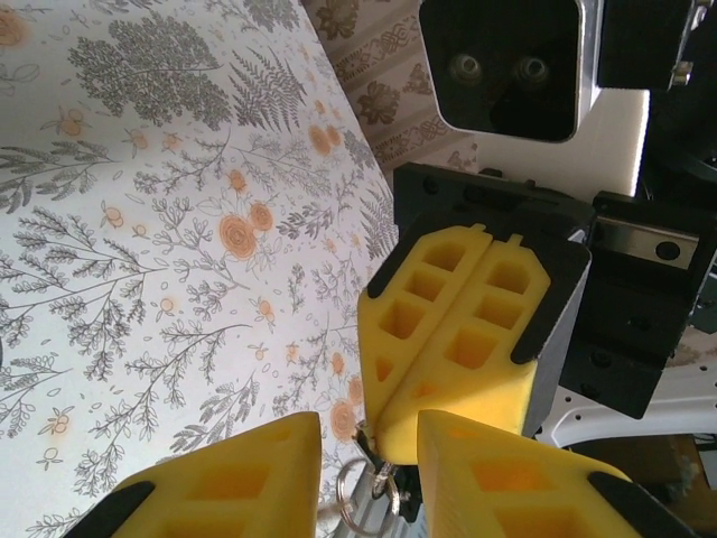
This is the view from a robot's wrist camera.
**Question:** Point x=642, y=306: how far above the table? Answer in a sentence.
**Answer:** Point x=642, y=306 is 26.9 cm above the table.

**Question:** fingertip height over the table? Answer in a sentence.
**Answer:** The tool tip's height over the table is 21.3 cm.

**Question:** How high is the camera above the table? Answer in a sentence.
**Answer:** The camera is 26.8 cm above the table.

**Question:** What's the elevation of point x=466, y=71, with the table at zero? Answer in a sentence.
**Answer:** Measured up from the table, point x=466, y=71 is at 24.8 cm.

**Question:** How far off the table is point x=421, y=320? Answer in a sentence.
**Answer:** Relative to the table, the height of point x=421, y=320 is 22.1 cm.

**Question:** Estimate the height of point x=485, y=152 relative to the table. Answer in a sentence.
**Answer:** Measured up from the table, point x=485, y=152 is at 23.9 cm.

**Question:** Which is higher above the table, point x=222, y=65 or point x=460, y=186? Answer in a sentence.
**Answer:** Of point x=222, y=65 and point x=460, y=186, point x=460, y=186 is higher.

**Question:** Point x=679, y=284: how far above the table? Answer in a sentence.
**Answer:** Point x=679, y=284 is 28.0 cm above the table.

